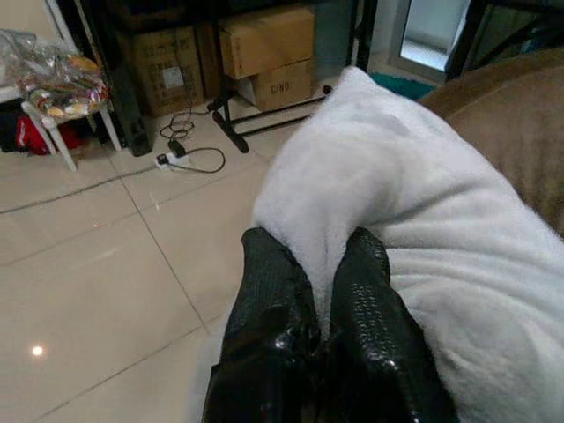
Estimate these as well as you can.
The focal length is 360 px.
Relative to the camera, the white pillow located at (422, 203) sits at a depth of 10.6 centimetres.
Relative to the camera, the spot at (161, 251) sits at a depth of 115.6 centimetres.
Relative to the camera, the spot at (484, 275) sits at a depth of 9.0 centimetres.
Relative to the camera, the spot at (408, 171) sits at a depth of 10.7 centimetres.
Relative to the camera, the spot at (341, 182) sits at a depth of 8.5 centimetres.
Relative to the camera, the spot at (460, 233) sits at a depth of 10.1 centimetres.
